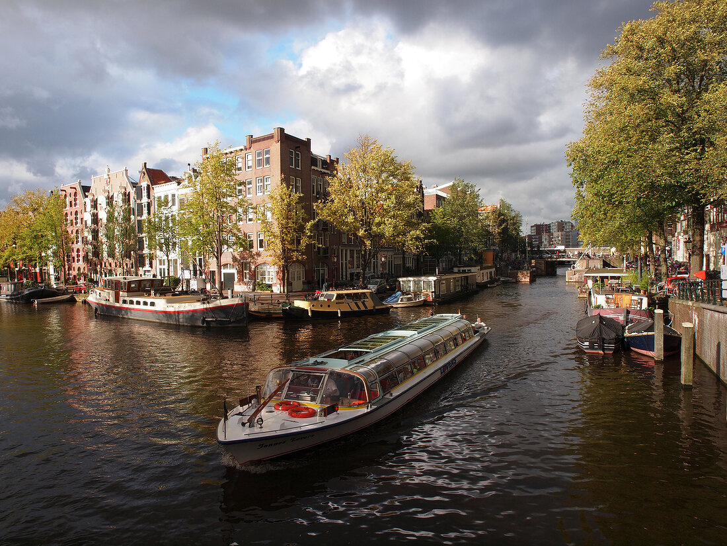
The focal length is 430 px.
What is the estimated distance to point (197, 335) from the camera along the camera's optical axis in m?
32.8

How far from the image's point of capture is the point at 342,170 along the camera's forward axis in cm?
4906

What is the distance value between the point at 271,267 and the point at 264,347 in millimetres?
25847

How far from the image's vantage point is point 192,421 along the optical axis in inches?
593

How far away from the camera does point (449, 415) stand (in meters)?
15.6

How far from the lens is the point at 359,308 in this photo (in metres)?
40.1

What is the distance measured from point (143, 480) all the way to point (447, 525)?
7.89 metres

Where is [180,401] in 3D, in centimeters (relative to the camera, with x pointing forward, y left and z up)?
(1730, 741, -518)

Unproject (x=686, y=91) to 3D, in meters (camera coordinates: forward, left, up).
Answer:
(27.67, -20.87, 11.70)

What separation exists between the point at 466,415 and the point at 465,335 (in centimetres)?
979

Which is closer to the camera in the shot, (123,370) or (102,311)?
(123,370)

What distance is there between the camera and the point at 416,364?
1758cm

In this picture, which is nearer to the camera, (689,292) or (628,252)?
(689,292)

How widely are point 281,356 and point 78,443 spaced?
469 inches

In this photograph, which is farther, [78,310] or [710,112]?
[78,310]

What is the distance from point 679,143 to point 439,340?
66.4 ft

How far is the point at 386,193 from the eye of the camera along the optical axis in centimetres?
4681

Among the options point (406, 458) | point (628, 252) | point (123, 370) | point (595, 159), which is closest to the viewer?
point (406, 458)

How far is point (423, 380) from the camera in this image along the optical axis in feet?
56.5

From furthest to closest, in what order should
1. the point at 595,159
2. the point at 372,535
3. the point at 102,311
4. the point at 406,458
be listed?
1. the point at 102,311
2. the point at 595,159
3. the point at 406,458
4. the point at 372,535

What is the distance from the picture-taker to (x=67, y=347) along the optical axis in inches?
1120

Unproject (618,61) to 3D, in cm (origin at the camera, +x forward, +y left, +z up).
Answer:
(3048, -1814, 1506)

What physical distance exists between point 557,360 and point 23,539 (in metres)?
22.4
